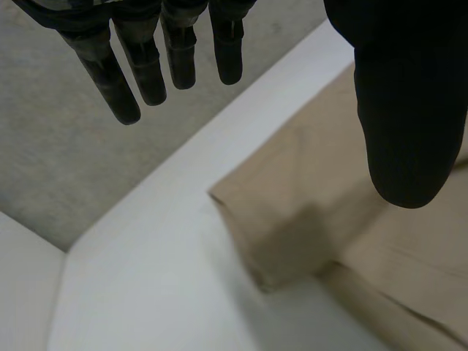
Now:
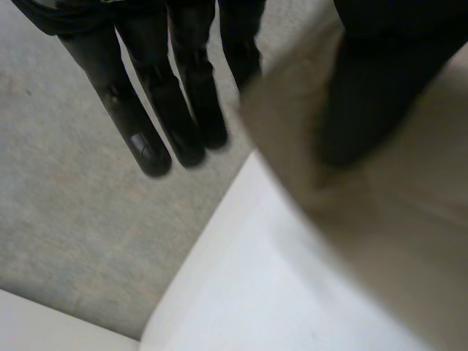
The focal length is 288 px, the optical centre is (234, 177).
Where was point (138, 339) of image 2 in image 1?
[65, 251]
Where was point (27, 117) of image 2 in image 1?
[24, 48]
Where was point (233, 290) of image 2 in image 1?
[165, 215]
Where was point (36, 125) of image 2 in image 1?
[31, 57]
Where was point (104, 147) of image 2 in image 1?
[84, 94]
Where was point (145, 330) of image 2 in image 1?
[73, 246]
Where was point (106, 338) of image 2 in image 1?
[40, 243]
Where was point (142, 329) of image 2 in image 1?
[70, 244]
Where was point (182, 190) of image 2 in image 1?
[135, 146]
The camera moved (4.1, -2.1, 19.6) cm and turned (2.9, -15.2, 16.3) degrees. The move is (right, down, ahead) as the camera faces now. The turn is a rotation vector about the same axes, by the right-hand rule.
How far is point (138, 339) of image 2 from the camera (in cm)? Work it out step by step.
Same point in image 1: (65, 251)
Lens distortion: small
With the camera's turn undone = (65, 251) rotated by (-2.9, 15.2, -16.3) degrees = (179, 289)
Parallax in y = 289 - 339 = -50 px
Pixels from centre = 289 - 177 = 112 px
Depth = (focal length × move down - pixels from centre × move ahead) / parallax = (288 × (-2.1) - 112 × 19.6) / (-50) = (-604.8 - 2195.2) / (-50) = -2800 / (-50) = 56.0 cm
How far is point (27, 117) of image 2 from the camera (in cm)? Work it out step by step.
Same point in image 1: (24, 48)
Lens distortion: small
With the camera's turn undone = (24, 48) rotated by (-2.9, 15.2, -16.3) degrees = (105, 126)
Parallax in x = 105 - 27 = 78 px
Pixels from centre = 105 - 234 = -129 px
Depth = (focal length × move right - pixels from centre × move ahead) / parallax = (288 × 4.1 - (-129) × 19.6) / 78 = (1180.8 - (-2528.4)) / 78 = 3709.2 / 78 = 47.6 cm
